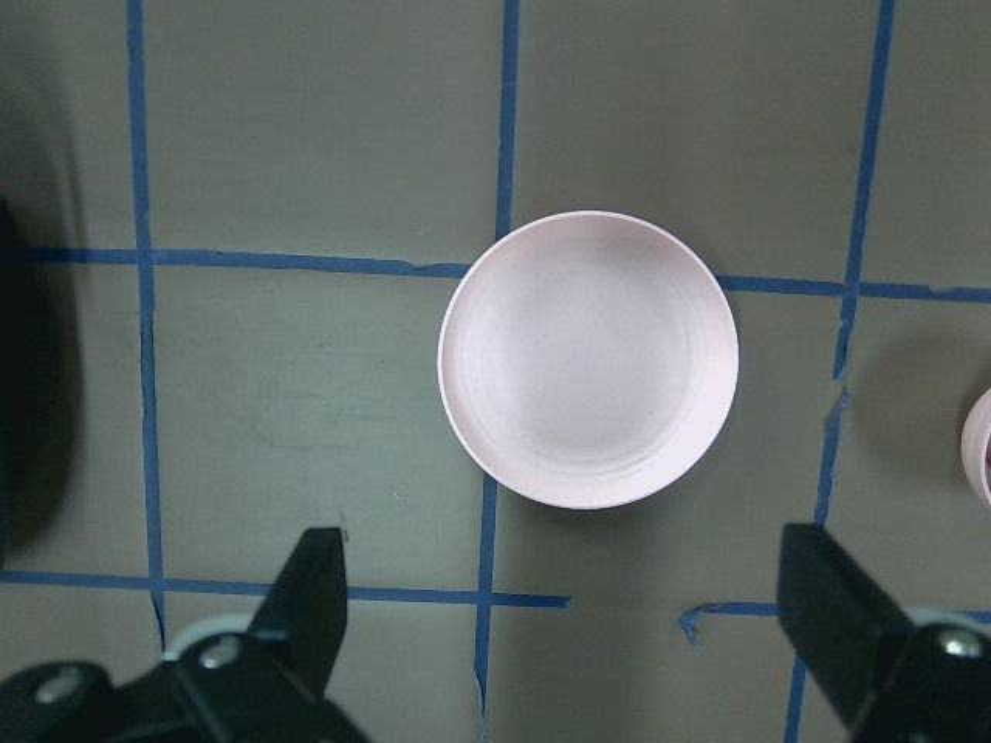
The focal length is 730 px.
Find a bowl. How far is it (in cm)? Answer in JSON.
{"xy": [590, 355], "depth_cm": 49.8}
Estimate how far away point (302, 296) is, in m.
0.494
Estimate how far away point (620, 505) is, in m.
0.522
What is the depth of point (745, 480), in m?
0.520
